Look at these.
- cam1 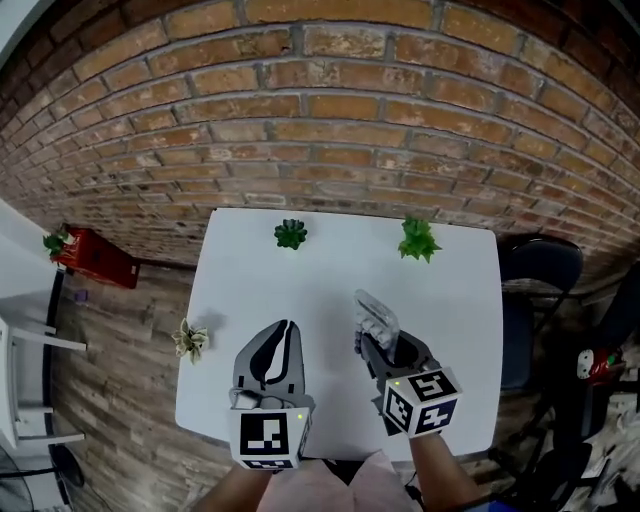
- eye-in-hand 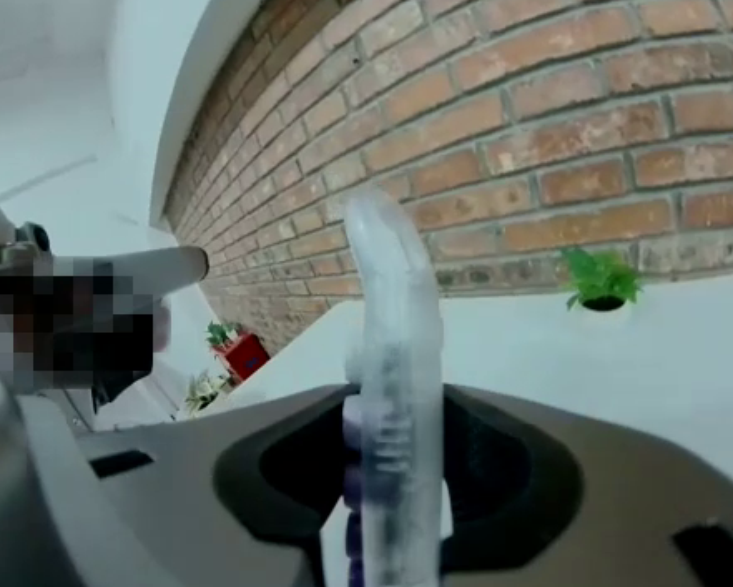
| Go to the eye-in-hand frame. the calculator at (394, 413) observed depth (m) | 0.08 |
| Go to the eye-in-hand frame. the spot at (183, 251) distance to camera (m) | 0.14 |
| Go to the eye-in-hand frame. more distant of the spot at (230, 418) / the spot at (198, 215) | spot at (198, 215) |
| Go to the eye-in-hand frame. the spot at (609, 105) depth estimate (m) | 0.15 |
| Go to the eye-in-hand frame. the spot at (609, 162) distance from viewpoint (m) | 0.18 |
